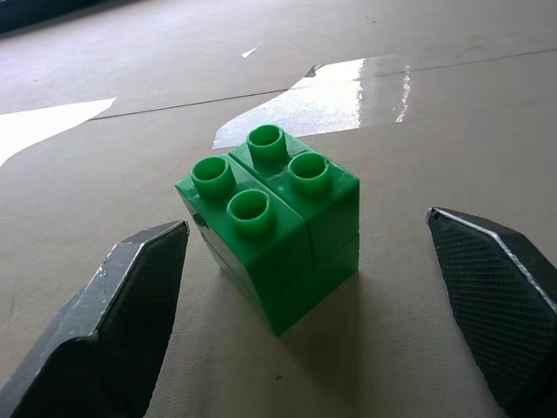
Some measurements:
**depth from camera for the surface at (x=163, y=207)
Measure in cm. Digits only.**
14.3

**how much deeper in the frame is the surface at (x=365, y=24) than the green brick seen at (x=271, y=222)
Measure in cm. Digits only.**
17.1

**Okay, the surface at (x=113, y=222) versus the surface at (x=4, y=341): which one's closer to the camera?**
surface at (x=4, y=341)

